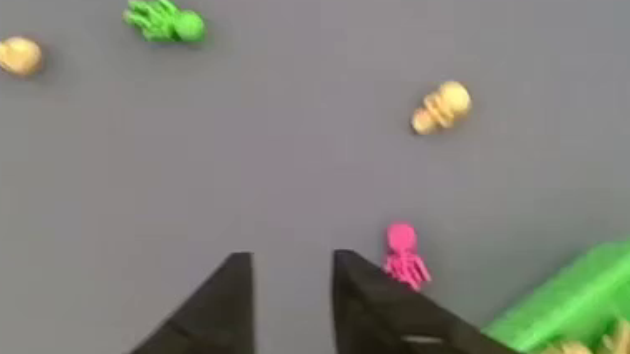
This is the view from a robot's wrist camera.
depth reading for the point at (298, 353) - 23.3cm.
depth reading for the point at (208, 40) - 24.0cm.
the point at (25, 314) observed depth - 22.8cm.
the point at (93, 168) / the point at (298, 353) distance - 12.1cm.
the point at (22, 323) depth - 22.7cm.
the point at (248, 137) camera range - 23.8cm.
